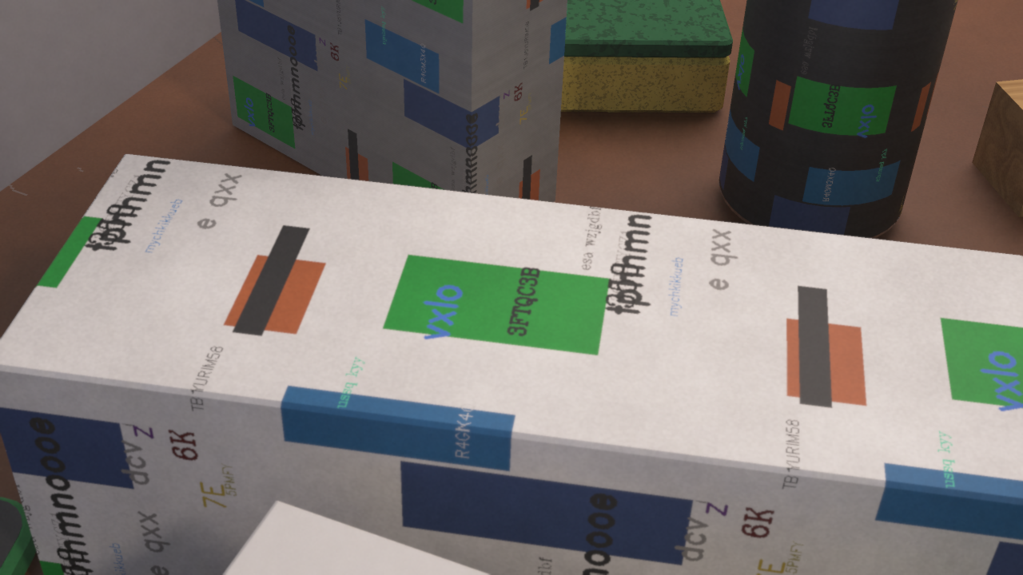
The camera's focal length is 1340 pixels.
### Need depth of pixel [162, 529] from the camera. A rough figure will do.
~260 mm

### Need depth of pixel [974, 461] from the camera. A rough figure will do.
~227 mm

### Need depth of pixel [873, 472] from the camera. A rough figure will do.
~224 mm

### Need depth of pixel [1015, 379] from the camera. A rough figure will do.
~243 mm

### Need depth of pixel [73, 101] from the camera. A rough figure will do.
~909 mm

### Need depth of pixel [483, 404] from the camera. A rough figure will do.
~234 mm

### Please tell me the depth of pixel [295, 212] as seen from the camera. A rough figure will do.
~275 mm

